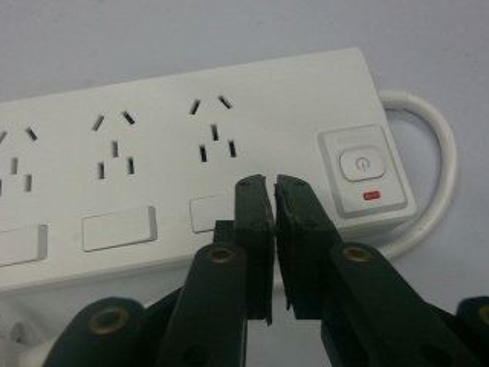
**Report the vector from the camera to the power button as three numbers in millimeters, with axes x right, y down, z forward.**
(50, -9, 137)

**What is the 3D position of the power strip relative to the camera, given as x, y, z in millimeters with axes x right, y down, z forward?**
(-69, -1, 140)

